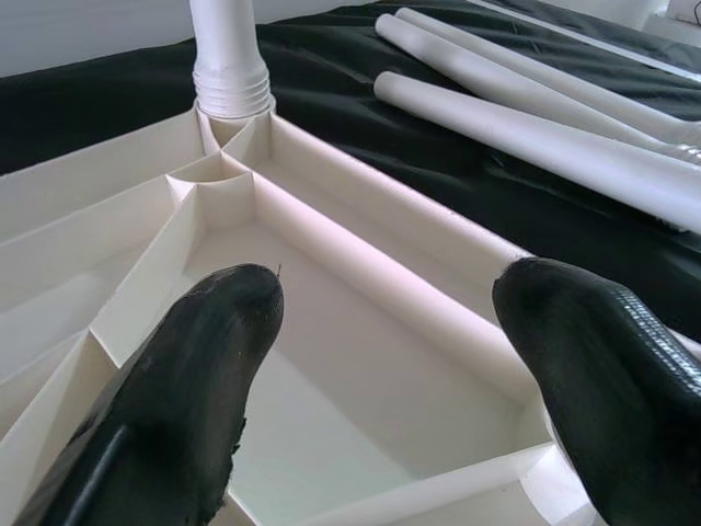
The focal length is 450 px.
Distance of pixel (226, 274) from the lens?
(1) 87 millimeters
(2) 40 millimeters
1
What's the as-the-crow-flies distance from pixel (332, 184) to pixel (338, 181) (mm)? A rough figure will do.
6 millimeters
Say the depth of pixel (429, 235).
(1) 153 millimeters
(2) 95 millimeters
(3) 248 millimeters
3
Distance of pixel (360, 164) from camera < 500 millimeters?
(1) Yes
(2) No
1
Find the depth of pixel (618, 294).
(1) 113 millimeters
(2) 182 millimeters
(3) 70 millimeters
3
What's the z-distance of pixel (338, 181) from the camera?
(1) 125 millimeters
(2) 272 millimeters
2
